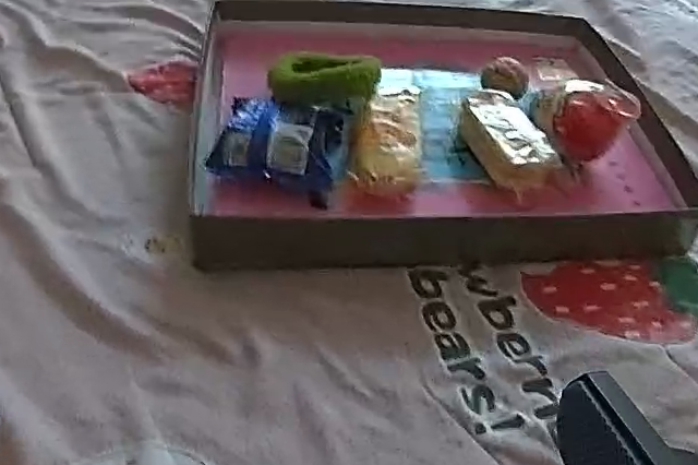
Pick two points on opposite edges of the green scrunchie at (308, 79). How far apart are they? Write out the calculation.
Actual size: about 6.9 cm
Edges: (267, 79), (380, 79)
Size in the image = 380 - 267 = 113 px
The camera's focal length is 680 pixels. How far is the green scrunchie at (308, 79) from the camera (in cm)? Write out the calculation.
Depth = focal length * actual size / size in the image = 680 * 6.9 / 113 = 41.5 cm
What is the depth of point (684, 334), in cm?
30.3
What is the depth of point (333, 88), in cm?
39.4
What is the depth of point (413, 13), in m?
0.499
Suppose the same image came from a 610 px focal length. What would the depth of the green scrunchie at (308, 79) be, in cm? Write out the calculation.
Depth = focal length * actual size / size in the image = 610 * 6.9 / 113 = 37.2 cm
